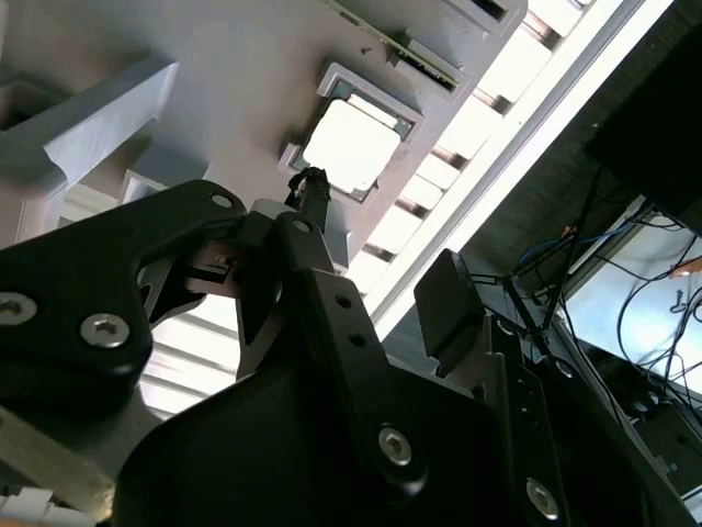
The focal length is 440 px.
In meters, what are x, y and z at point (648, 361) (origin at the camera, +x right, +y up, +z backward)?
(1.030, -0.350, -1.480)

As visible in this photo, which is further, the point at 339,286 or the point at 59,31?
the point at 59,31

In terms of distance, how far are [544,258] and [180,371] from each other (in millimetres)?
1079

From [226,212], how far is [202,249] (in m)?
0.01

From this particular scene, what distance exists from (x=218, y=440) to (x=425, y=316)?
9.9 centimetres

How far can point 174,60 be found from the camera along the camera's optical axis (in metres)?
0.22

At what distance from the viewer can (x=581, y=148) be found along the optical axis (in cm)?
115.3

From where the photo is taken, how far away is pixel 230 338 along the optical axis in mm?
342

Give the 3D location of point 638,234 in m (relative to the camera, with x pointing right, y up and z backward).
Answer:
(0.775, 0.069, -1.152)

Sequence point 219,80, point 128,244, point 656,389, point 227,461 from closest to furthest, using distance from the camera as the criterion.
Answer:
1. point 227,461
2. point 128,244
3. point 219,80
4. point 656,389

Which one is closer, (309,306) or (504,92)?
(309,306)

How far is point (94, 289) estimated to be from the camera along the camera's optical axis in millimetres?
71

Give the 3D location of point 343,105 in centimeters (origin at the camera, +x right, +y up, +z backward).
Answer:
(-0.3, 7.9, -22.2)

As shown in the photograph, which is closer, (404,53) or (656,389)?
(404,53)

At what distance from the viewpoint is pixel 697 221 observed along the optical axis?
32.92 inches

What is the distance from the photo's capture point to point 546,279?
1.31 meters

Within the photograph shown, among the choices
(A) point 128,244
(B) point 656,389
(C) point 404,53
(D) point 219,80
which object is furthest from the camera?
(B) point 656,389

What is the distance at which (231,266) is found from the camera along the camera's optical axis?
110 millimetres

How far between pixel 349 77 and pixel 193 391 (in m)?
0.29

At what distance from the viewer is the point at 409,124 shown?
0.765 feet

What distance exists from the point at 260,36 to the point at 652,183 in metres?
1.01

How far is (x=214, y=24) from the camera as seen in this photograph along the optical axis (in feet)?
0.70
